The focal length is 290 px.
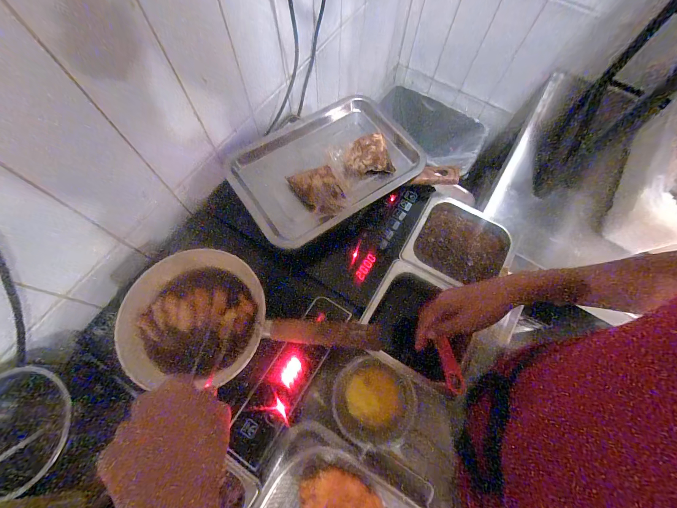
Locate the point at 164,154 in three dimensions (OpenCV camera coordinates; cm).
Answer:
(-26.2, -14.9, 43.9)

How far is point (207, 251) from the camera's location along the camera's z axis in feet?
1.484

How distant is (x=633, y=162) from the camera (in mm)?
615

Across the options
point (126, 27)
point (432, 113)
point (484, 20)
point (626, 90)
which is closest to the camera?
point (126, 27)

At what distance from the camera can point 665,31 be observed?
0.570 metres

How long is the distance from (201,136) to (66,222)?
0.221 m

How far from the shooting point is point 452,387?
42.3 centimetres

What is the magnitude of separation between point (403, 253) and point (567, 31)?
0.756 m

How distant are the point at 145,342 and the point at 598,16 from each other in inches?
45.99

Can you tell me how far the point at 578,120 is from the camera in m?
0.709

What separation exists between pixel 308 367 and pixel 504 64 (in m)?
0.991

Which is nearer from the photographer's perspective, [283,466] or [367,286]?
[283,466]

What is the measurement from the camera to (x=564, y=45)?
763 mm

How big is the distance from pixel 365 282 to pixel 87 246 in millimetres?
423

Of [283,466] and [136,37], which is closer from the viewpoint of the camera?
[136,37]

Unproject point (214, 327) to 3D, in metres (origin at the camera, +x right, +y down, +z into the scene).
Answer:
(-0.183, 0.108, 0.433)

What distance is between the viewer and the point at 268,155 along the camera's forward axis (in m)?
0.516

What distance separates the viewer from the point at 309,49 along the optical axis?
22.72 inches

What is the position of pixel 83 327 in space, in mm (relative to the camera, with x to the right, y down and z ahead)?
(-383, 111, 439)

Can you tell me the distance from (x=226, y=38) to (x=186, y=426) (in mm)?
547

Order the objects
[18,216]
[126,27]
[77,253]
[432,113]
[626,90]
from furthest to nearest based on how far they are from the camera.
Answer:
[432,113]
[626,90]
[77,253]
[18,216]
[126,27]

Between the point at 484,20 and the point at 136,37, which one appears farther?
the point at 484,20

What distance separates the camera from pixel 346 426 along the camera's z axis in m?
0.423
